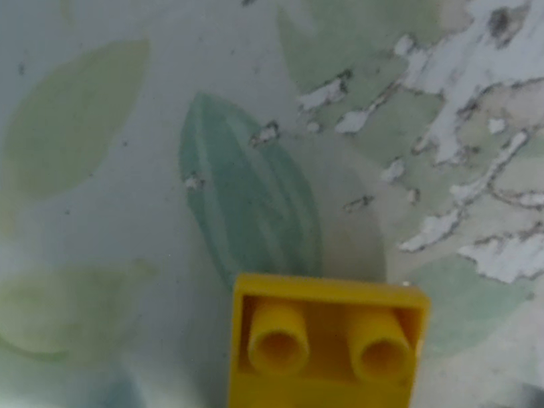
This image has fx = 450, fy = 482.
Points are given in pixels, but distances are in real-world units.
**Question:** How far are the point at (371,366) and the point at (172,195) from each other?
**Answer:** Estimated: 0.045 m.

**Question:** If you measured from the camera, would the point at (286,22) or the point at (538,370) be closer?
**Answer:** I'd say the point at (286,22).

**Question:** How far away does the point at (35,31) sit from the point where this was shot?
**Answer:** I'd estimate 0.075 m.

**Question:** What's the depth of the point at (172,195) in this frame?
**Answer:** That's 0.085 m.

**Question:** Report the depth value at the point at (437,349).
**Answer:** Maybe 0.096 m.

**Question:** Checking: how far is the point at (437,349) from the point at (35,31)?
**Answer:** roughly 0.095 m

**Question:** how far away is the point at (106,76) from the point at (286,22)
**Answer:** Estimated: 0.032 m.

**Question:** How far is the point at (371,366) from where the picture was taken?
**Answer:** 0.076 m.

